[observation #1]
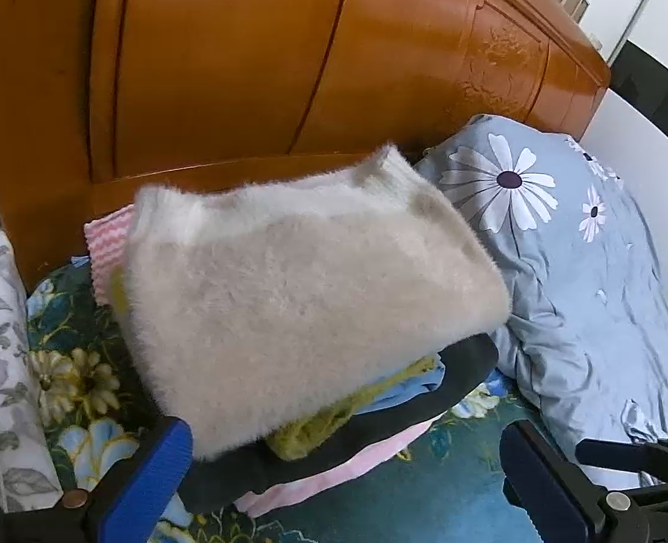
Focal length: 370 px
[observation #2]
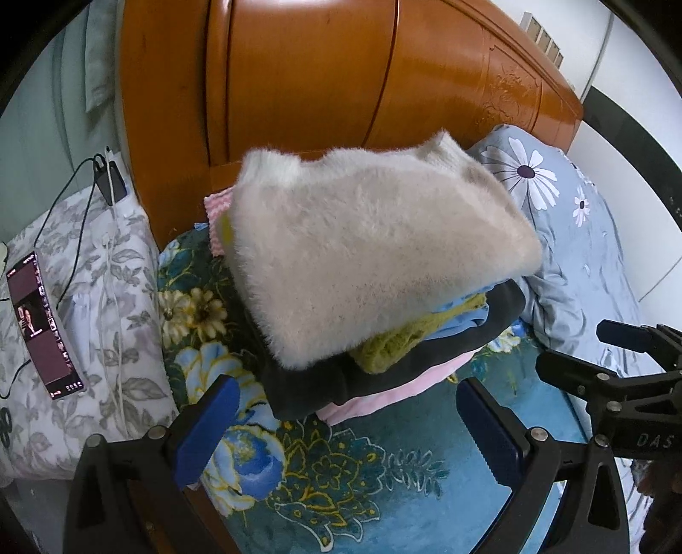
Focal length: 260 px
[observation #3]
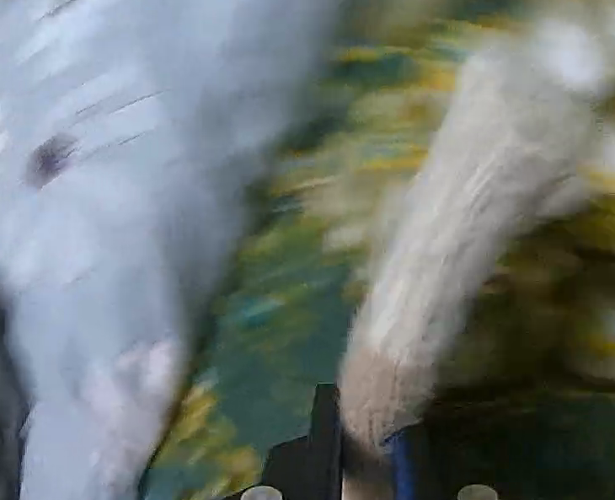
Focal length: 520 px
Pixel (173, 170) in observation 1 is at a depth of 45.4 centimeters.
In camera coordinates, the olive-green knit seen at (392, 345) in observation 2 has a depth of 20.3 centimeters.
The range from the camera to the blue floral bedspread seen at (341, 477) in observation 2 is 26.2 centimeters.
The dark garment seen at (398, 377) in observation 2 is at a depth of 25.6 centimeters.
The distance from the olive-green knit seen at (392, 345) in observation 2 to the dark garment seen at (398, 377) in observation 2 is 7.1 centimeters.
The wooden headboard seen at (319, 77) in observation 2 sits 30.5 centimeters from the camera.
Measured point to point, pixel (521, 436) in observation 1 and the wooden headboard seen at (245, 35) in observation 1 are 45.8 centimeters apart.
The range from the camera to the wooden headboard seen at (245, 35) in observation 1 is 36.9 centimeters.
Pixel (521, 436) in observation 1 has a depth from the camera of 9.8 centimeters.
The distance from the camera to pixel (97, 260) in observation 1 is 43.3 centimeters.
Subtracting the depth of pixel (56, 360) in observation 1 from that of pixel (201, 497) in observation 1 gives -10.1 centimeters.
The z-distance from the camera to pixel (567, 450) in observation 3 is 14.6 centimeters.
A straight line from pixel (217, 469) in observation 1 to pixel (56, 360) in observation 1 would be 25.6 centimeters long.
